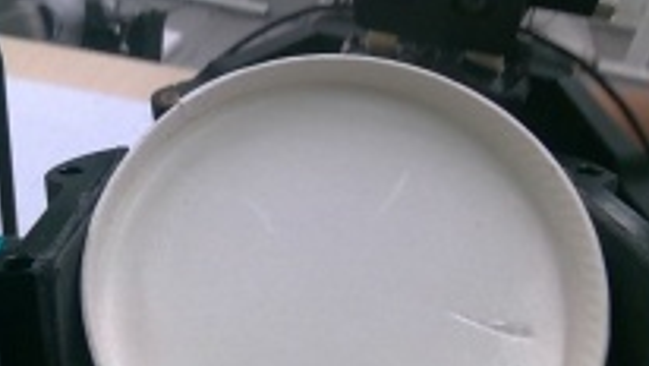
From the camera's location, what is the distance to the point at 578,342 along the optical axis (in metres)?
0.079

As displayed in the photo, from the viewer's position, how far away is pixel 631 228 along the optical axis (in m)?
0.090

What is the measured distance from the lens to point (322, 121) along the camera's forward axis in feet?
0.288

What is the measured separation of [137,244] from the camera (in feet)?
0.261

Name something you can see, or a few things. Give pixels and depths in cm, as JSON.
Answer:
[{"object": "paper cup", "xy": [335, 304], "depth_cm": 7.9}]

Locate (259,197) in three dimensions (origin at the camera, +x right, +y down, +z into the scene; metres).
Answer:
(-0.008, 0.002, 0.083)

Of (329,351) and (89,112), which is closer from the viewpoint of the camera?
(329,351)

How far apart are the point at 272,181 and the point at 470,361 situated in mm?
31

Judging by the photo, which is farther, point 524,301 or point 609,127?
point 609,127

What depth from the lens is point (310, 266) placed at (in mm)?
81

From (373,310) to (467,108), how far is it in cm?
2.9

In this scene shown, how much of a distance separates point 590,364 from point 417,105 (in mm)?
37

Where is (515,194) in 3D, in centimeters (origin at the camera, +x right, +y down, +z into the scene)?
(2.3, 0.1, 8.7)

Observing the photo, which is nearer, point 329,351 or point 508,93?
point 329,351

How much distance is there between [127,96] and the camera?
20.03 inches

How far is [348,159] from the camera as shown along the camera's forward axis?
0.282ft

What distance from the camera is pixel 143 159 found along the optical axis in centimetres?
8.3

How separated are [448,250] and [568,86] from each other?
11.0cm
